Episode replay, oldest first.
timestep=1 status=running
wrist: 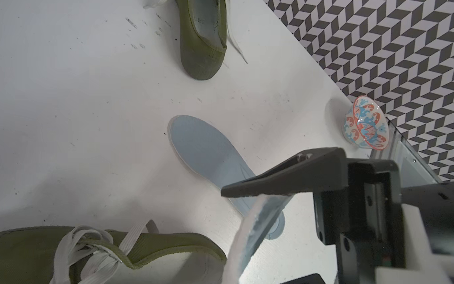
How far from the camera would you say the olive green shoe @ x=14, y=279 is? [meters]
About 0.165 meters.

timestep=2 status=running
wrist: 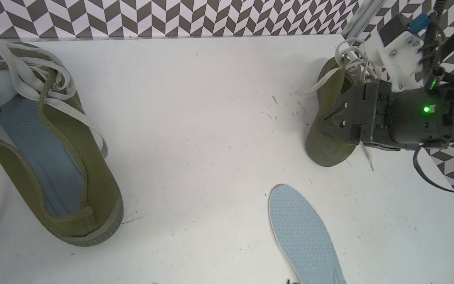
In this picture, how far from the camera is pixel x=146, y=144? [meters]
About 0.304 meters.

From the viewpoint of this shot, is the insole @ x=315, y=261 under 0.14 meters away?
No.

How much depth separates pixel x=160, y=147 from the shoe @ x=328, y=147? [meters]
About 0.050 meters.

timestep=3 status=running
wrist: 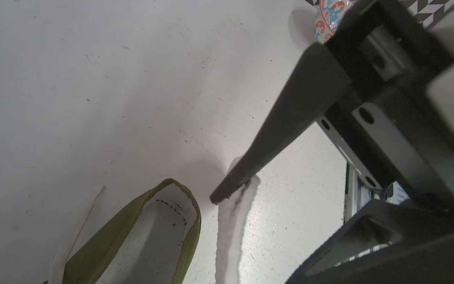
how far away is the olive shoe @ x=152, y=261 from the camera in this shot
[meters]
About 0.211 meters.

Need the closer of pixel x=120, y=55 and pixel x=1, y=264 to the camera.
Pixel x=1, y=264.

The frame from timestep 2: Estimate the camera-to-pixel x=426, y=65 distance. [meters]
About 0.242 meters.

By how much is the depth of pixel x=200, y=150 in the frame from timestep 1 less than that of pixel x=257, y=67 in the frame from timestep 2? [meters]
0.127 meters.

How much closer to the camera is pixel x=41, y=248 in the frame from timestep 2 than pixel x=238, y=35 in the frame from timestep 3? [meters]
0.170 meters.

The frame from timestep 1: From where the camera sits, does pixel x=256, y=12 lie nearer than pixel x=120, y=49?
No.

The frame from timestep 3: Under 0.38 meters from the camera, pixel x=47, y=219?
Yes.

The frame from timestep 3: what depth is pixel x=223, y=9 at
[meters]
About 0.383 meters.

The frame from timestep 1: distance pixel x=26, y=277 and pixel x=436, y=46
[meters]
About 0.759 meters.

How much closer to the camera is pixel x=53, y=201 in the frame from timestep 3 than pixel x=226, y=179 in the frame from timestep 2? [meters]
0.117 meters.

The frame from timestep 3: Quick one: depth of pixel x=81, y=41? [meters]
About 0.268 meters.

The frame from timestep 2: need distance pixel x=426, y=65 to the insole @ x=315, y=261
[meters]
About 0.235 meters.

